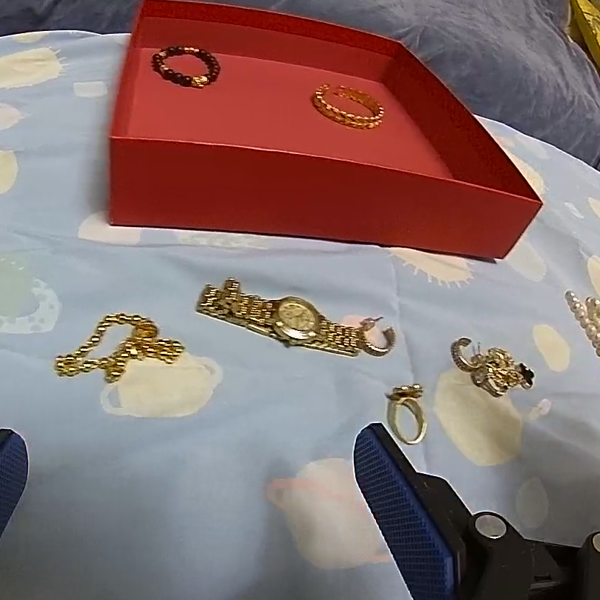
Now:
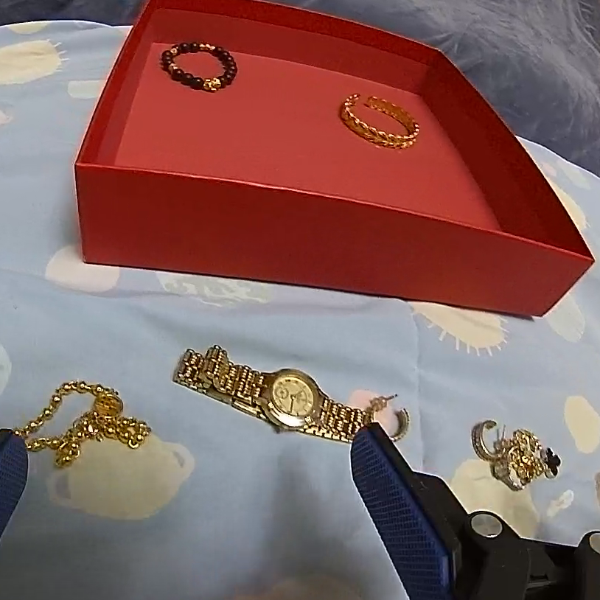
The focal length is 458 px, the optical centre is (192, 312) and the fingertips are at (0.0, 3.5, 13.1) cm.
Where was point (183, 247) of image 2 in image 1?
[196, 207]
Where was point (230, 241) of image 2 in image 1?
[234, 197]
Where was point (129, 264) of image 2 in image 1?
[149, 225]
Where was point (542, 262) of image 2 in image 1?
[497, 207]
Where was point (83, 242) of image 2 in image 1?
[111, 207]
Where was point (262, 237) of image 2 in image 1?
[260, 193]
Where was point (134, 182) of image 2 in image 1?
[156, 149]
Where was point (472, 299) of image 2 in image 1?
[439, 244]
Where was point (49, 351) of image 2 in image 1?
[91, 291]
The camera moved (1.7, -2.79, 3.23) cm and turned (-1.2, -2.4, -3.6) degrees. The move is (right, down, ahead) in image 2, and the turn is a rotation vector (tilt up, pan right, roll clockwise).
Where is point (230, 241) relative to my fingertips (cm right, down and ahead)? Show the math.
Match in image 1: (234, 197)
Lens distortion: small
Corrected for the turn = (234, 197) rotated by (1.2, 2.4, 3.6) degrees = (261, 190)
Shift in y = 190 - 241 = -51 px
Pixels from centre = 190 - 312 = -122 px
Depth = (focal length * move down - pixels from centre * move ahead) / shift = (458 * (-2.79) - (-122) * 3.23) / (-51) = (-1277.82 - (-394.06)) / (-51) = -883.76 / (-51) = 17.3 cm
Right of the camera = (x - centre x) * depth / focal length = (230 - 192) * 17.3 / 458 = 1.4 cm
Down from the camera = (y - centre y) * depth / focal length = (241 - 312) * 17.3 / 458 = -2.7 cm
From the fingertips = (right, down, depth) - fingertips = (1.4, -2.7, 17.3) - (0.0, 3.5, 13.1) = (1.4, -6.2, 4.2) cm
Between the fingers? no
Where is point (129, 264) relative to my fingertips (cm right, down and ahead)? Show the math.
Match in image 1: (149, 225)
Lens distortion: small
Corrected for the turn = (149, 225) rotated by (1.2, 2.4, 3.6) degrees = (174, 213)
Shift in y = 213 - 264 = -51 px
Pixels from centre = 213 - 312 = -99 px
Depth = (focal length * move down - pixels from centre * move ahead) / shift = (458 * (-2.79) - (-99) * 3.23) / (-51) = (-1277.82 - (-319.77)) / (-51) = -958.05 / (-51) = 18.8 cm
Right of the camera = (x - centre x) * depth / focal length = (129 - 192) * 18.8 / 458 = -2.6 cm
Down from the camera = (y - centre y) * depth / focal length = (264 - 312) * 18.8 / 458 = -2.0 cm
From the fingertips = (right, down, depth) - fingertips = (-2.6, -2.0, 18.8) - (0.0, 3.5, 13.1) = (-2.6, -5.5, 5.7) cm
Between the fingers? no
